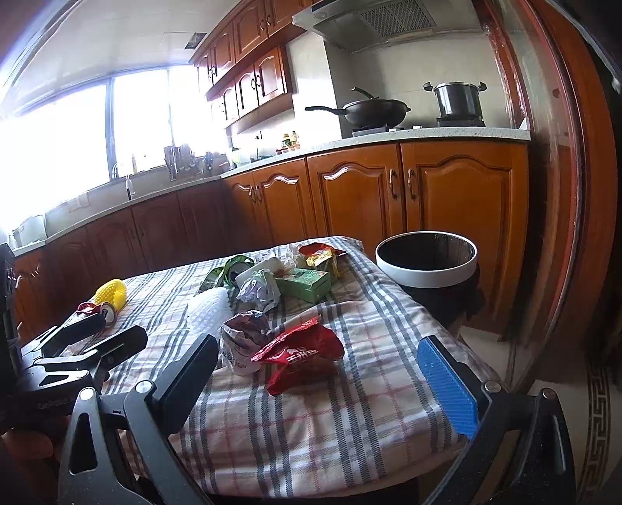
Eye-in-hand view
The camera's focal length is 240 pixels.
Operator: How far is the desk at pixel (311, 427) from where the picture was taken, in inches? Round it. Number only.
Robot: 7
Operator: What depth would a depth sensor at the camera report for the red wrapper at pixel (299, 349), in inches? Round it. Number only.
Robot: 8
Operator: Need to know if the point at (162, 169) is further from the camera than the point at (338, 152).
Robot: yes
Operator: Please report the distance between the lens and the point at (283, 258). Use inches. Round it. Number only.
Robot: 22
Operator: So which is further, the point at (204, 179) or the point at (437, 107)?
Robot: point at (204, 179)
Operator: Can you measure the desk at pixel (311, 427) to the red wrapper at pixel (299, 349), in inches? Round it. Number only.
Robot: 3
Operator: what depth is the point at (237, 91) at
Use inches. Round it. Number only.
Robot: 59
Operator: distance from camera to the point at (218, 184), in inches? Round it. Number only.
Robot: 63
